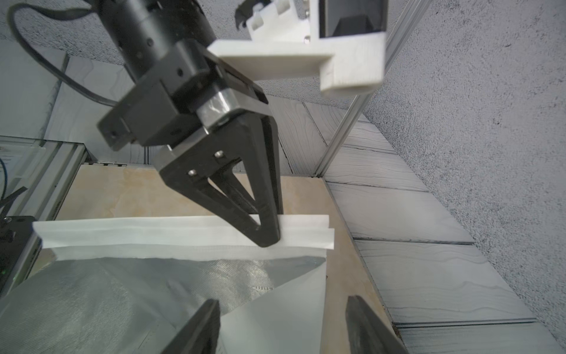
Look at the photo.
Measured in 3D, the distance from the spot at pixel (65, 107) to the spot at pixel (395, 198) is 83.1 centimetres.
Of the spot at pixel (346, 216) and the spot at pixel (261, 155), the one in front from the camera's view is the spot at pixel (261, 155).
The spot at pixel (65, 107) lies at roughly 45.7 centimetres from the camera.
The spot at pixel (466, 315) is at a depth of 36.6 centimetres.
